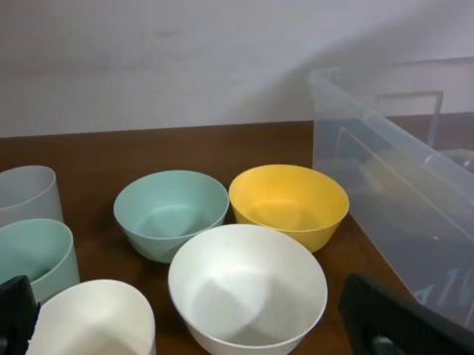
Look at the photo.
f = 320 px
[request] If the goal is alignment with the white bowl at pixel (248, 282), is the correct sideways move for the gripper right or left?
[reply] right
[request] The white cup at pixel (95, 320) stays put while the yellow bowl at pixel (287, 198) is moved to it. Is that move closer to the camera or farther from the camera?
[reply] closer
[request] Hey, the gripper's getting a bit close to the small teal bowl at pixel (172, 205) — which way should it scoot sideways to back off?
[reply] right
